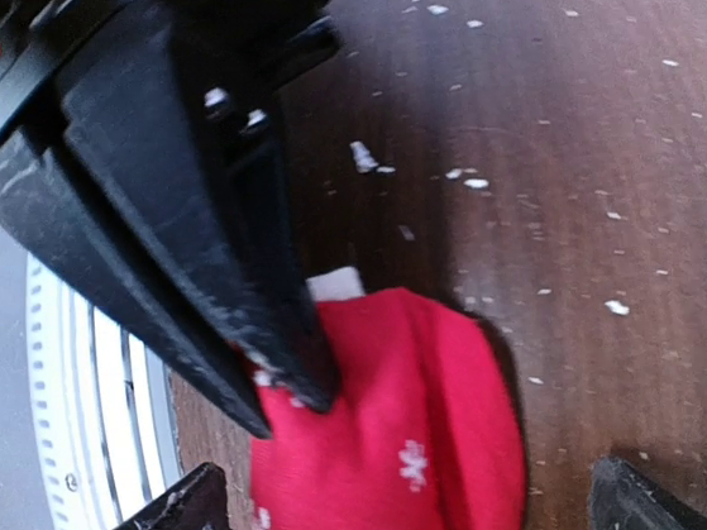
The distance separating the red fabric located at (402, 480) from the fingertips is 0.5 in.
